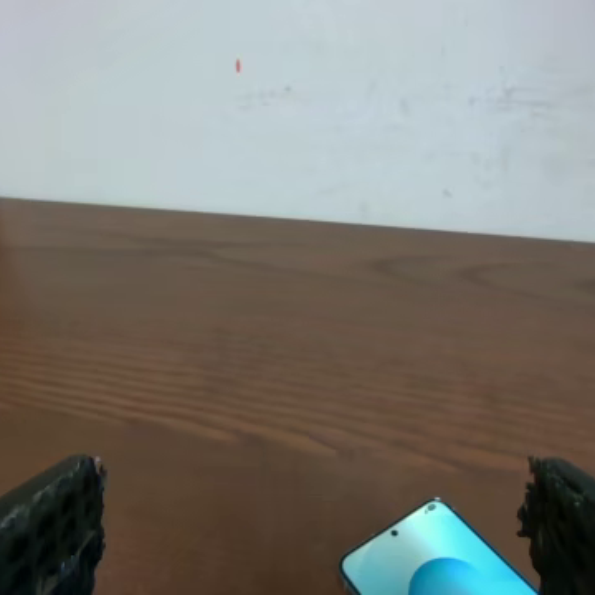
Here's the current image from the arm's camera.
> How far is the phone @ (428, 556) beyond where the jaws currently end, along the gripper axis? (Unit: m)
0.104 meters.
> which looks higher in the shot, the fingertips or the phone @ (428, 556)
In the shot, the fingertips appear higher than the phone @ (428, 556).
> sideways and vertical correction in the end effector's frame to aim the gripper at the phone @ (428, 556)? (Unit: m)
The gripper should go 0.055 meters right and 0.150 meters down.
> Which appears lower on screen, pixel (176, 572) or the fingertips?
Pixel (176, 572) is lower in the picture.
